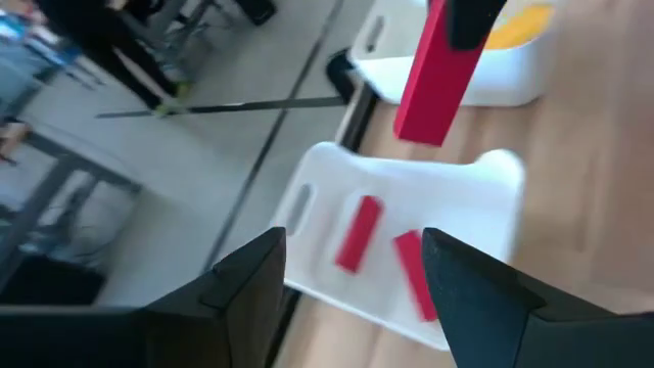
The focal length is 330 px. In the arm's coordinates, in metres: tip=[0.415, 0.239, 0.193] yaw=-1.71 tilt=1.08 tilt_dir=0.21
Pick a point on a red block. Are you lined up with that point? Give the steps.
Red block: pixel (407, 241)
Going straight down, the gripper lands at: (488, 344)
Error right in the picture ~ -0.044 m
Error up in the picture ~ 0.088 m
Picture right, in the arm's axes = (cos(yaw), sin(yaw)) = (cos(-1.71), sin(-1.71)) = (-0.139, -0.990)
Picture up, in the arm's axes = (-sin(yaw), cos(yaw)) = (0.990, -0.139)
Move = error right * picture right + error up * picture up = -0.044 * (-0.139, -0.990) + 0.088 * (0.990, -0.139) = (0.093, 0.031) m
New position = tip + move = (0.415, 0.239) + (0.093, 0.031) = (0.508, 0.270) m
Length of the move = sqrt(0.093**2 + 0.031**2) = 0.098 m
Lined up (within 0.02 m)? 0.098 >= 0.02, so no
